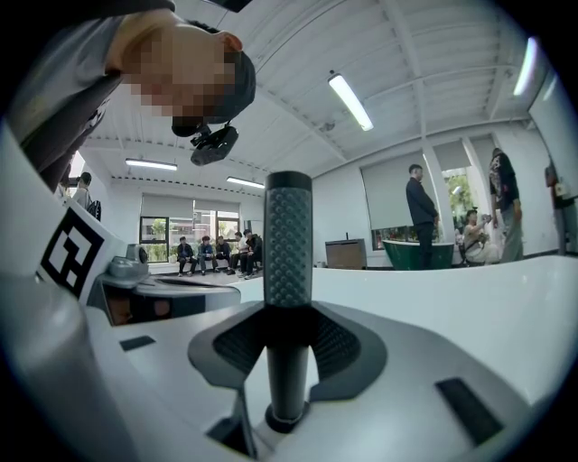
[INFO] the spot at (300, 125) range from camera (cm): 190
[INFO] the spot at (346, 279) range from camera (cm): 65
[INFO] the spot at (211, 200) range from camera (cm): 441
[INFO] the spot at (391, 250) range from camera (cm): 200
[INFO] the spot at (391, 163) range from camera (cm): 252
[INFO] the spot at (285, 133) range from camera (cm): 228
